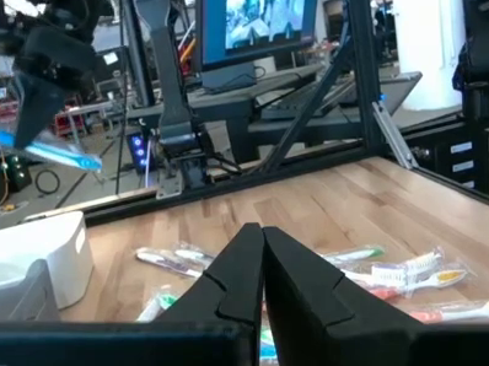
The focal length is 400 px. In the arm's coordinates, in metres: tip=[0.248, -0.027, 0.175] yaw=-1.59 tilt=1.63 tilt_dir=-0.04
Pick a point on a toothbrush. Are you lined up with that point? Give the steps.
Toothbrush: at (52, 151)
Going straight down, the gripper lands: below the picture
Error right in the picture ≈ -0.200 m
Error up in the picture ≈ 0.306 m
Picture right, in the arm's axes = (cos(yaw), sin(yaw)) = (cos(-1.59), sin(-1.59)) = (-0.019, -1.000)
Picture up, in the arm's axes = (-sin(yaw), cos(yaw)) = (1.000, -0.019)
Move = error right × picture right + error up × picture up = -0.200 × (-0.019, -1.000) + 0.306 × (1.000, -0.019) = (0.310, 0.194) m
Goal = tip + move = (0.248, -0.027) + (0.310, 0.194) = (0.558, 0.167) m
Distance to move = √(0.310² + 0.194²) = 0.366 m
Lined up (within 0.02 m)? 0.366 ≥ 0.02, so no
